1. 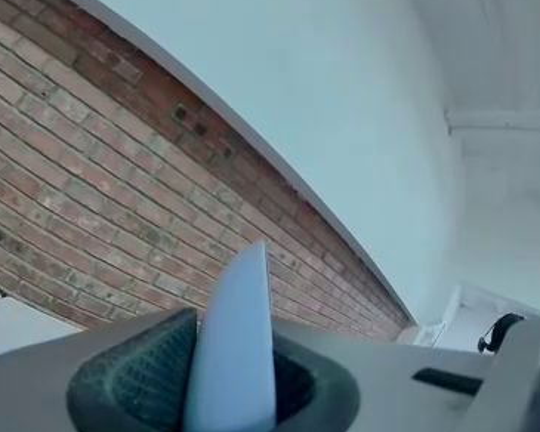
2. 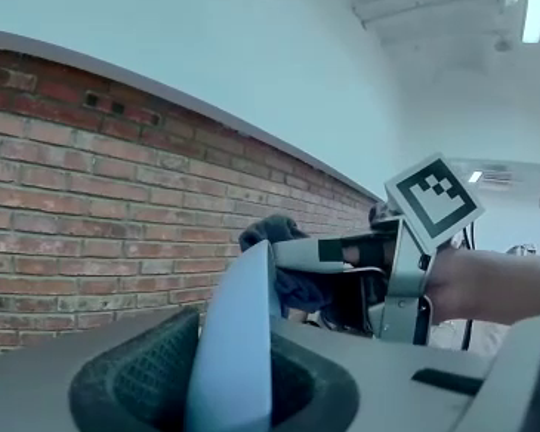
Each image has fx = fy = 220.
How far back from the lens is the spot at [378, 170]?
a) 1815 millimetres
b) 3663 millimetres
a) 1815 millimetres
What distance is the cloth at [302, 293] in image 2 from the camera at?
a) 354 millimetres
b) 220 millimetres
b) 220 millimetres
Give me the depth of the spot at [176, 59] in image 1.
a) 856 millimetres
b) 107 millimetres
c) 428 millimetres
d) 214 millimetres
c) 428 millimetres
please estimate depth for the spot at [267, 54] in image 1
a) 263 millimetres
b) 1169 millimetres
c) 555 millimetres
c) 555 millimetres
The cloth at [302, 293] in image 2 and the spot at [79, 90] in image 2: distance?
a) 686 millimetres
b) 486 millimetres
a) 686 millimetres
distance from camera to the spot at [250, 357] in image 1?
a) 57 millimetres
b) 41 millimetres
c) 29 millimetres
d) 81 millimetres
d) 81 millimetres
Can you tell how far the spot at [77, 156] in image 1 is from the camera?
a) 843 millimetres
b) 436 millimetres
b) 436 millimetres
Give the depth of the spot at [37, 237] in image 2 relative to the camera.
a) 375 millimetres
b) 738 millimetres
a) 375 millimetres
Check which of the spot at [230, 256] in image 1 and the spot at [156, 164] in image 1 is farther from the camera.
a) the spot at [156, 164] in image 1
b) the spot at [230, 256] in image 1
b) the spot at [230, 256] in image 1
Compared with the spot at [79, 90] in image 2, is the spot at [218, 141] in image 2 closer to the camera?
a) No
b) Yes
a) No
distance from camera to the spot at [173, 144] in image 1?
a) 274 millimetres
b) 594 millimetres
b) 594 millimetres
